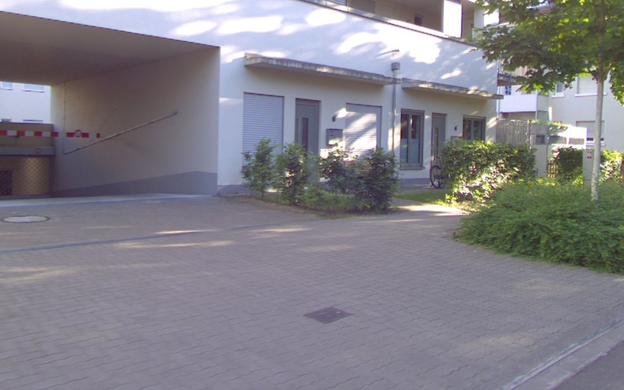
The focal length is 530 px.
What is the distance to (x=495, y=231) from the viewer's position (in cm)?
794

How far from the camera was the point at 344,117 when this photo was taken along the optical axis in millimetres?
15883

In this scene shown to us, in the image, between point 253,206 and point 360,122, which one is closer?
point 253,206

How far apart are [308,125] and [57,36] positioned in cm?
690

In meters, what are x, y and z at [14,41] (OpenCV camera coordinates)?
(-7.62, -3.76, 12.82)

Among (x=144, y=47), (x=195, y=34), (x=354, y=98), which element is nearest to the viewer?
(x=195, y=34)

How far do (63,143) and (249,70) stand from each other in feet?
40.1

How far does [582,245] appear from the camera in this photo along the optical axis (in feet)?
24.1

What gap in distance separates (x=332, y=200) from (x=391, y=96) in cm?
755

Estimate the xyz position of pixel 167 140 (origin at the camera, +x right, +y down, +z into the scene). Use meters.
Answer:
(-4.18, -1.51, 14.94)

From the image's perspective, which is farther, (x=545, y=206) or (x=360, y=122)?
(x=360, y=122)

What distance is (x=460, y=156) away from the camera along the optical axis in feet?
43.7

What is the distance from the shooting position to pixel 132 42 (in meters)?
12.8

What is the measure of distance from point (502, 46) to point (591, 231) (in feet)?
10.8

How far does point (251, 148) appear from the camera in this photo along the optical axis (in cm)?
1369

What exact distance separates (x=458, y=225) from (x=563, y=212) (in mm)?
1714

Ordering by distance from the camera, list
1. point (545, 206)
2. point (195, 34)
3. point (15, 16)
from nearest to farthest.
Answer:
point (545, 206) < point (15, 16) < point (195, 34)

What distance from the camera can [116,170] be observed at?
17.7m

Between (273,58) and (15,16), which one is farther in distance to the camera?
(273,58)

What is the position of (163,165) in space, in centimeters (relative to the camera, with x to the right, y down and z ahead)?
(-433, -82, 1514)

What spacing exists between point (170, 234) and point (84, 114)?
1419 cm

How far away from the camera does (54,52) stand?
14293mm

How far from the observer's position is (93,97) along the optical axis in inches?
751
